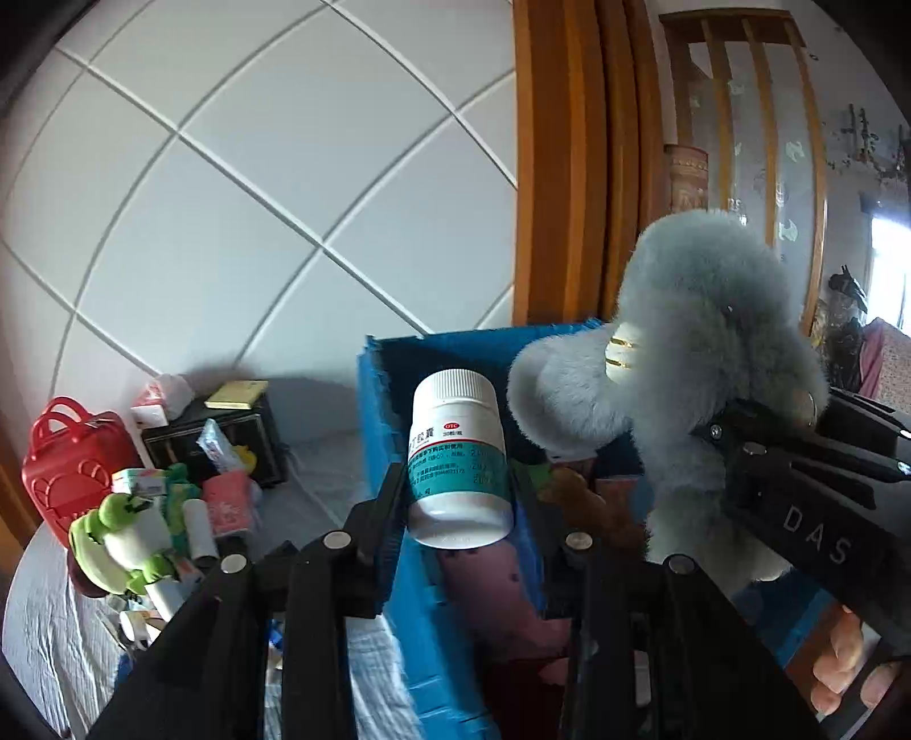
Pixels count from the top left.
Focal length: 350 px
The distance of the grey furry toy located at <704, 332> from the white pill bottle located at <460, 507> is about ten centimetres.
Side to side, the width of the white pill bottle is about three centimetres.
The grey furry toy has a depth from the camera of ten centimetres.
